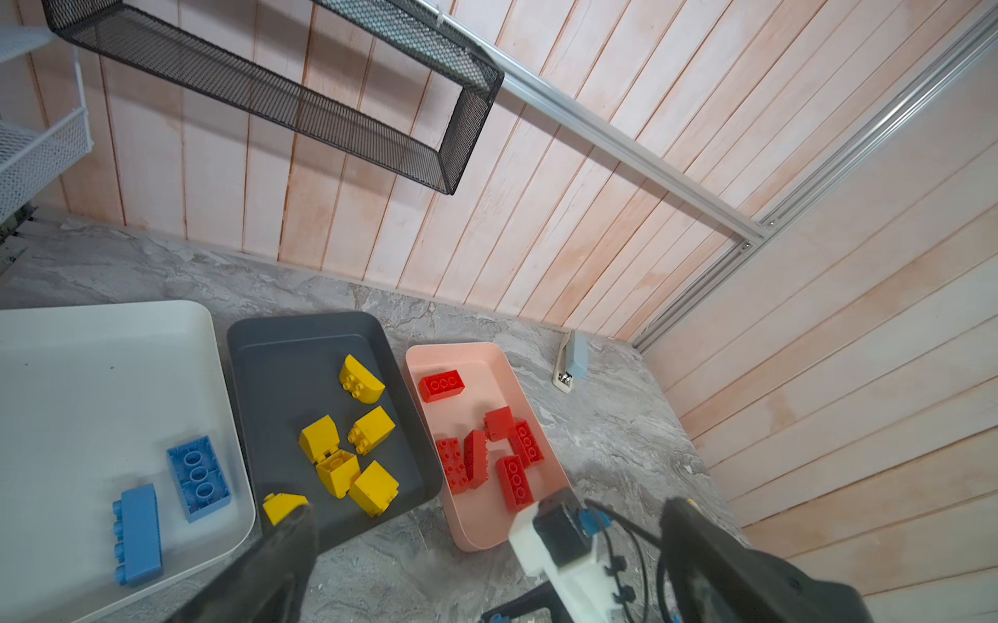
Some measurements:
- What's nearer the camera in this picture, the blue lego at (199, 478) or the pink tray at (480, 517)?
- The blue lego
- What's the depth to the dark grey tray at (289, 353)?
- Roughly 464 millimeters
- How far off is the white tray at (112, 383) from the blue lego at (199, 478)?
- Roughly 137 millimeters
